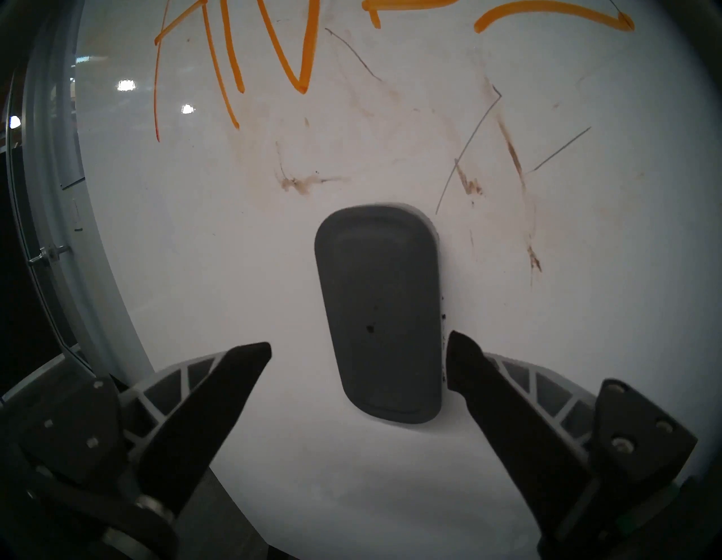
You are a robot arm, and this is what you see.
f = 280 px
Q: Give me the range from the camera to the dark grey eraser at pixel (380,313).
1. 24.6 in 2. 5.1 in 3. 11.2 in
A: 2
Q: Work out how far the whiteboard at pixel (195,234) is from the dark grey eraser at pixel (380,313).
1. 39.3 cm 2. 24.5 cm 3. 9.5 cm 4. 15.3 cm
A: 4
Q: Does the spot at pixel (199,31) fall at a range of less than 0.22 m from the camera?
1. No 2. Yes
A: 2
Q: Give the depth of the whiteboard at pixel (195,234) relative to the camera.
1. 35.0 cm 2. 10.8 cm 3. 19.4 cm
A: 3
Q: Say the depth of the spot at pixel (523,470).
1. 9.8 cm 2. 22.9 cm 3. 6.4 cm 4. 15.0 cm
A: 3
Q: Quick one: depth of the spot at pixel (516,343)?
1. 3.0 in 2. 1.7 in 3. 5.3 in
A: 3
